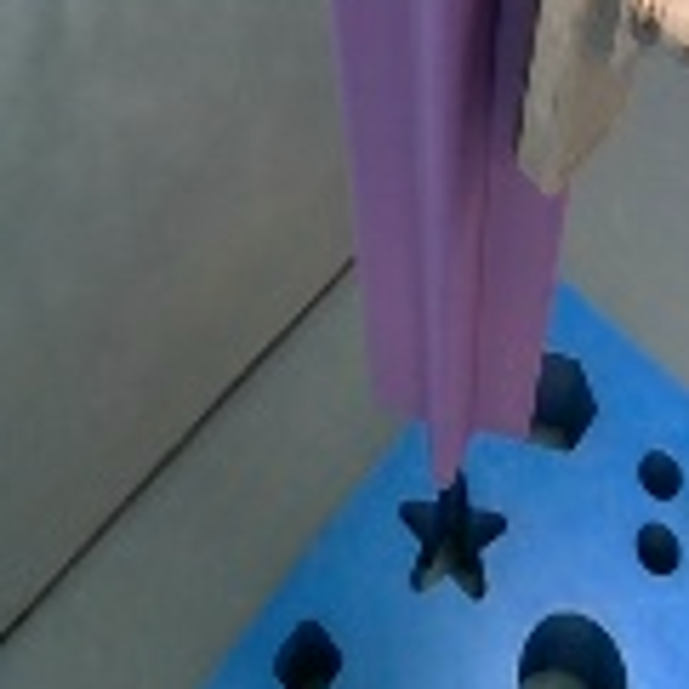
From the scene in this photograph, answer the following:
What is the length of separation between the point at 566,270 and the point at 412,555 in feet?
0.602

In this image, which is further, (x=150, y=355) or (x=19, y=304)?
(x=150, y=355)

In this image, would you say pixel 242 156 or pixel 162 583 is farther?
pixel 242 156

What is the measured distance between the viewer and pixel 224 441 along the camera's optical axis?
469mm

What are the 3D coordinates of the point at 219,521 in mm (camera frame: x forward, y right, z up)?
(451, -61, -64)

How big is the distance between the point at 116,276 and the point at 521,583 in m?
0.218

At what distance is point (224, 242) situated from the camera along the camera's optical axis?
0.468 metres

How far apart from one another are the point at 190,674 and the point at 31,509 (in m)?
0.093

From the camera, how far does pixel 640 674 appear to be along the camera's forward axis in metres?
0.359

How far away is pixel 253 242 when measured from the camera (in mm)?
476

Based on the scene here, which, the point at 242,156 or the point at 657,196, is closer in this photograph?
the point at 242,156

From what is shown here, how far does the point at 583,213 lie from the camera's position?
20.60 inches

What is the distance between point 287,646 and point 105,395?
5.31 inches

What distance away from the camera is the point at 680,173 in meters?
0.533

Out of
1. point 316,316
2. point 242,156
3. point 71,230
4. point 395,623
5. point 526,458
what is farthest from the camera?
point 316,316

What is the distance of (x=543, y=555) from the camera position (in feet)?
1.253

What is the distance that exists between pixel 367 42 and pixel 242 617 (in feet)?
1.062

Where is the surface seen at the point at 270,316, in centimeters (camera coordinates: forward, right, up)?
(48.4, -3.9, 1.2)

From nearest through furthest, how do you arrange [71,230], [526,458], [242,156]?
[526,458] < [71,230] < [242,156]

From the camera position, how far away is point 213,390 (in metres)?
0.471

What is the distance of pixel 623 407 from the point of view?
409 millimetres

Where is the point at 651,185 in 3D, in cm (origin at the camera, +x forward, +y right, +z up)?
(53.0, 18.8, 7.3)

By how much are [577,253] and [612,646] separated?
0.195 m
